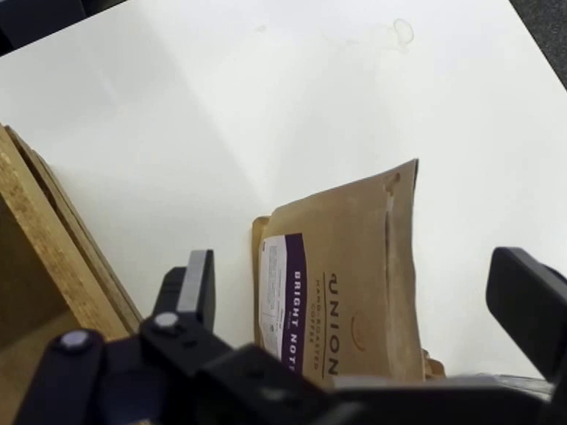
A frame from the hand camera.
The vector from the packet at (338, 285) to the point at (79, 295) has a length of 11 centimetres.
The point at (247, 268) sits 36 centimetres from the camera.
From the viewpoint of this photo, the packet at (338, 285) is 23 centimetres away.
The distance of the point at (247, 268) from the point at (226, 243) is about 2 centimetres.
The depth of the point at (226, 243) is 35 centimetres.
Given the point at (79, 295) and the point at (386, 116), the farther one from the lens is the point at (386, 116).
The distance between the lens and the point at (91, 238) is 33 centimetres.
